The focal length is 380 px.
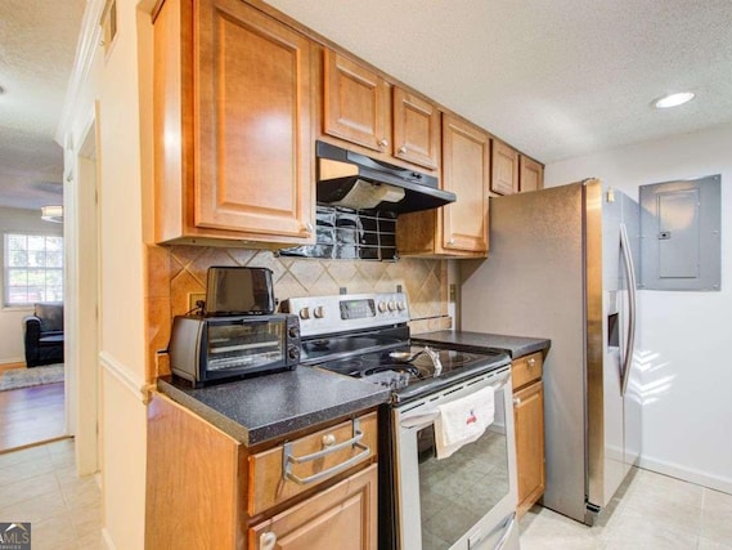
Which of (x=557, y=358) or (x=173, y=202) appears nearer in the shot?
(x=173, y=202)

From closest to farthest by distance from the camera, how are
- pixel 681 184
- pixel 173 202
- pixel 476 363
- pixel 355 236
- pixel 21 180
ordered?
pixel 173 202
pixel 476 363
pixel 355 236
pixel 681 184
pixel 21 180

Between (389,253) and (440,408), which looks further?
(389,253)

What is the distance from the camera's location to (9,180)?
13.7 ft

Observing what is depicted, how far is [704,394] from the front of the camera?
2365 millimetres

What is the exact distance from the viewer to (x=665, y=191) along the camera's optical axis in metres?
2.49

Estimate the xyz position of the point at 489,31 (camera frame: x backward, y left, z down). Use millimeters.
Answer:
(-1450, -473, -935)

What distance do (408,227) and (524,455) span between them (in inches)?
51.9

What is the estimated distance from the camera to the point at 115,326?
5.20ft

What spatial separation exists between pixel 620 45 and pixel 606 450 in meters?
1.89

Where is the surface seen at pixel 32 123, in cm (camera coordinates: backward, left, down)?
(-269, 242, -110)

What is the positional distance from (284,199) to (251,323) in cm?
45

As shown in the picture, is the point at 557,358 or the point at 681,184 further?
the point at 681,184

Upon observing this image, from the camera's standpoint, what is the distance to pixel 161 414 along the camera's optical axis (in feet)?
3.89

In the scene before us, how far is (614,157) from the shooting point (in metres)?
2.70

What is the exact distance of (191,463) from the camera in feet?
3.35

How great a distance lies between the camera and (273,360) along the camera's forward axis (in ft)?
4.35

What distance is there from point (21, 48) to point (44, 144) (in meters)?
1.66

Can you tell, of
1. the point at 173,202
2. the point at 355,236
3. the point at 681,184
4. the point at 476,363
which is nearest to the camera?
the point at 173,202

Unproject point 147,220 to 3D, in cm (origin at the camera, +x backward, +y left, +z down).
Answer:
(-126, 74, -18)

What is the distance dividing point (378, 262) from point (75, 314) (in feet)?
6.91

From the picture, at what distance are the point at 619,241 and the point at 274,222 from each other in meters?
1.89

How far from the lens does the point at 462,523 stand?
1405 mm
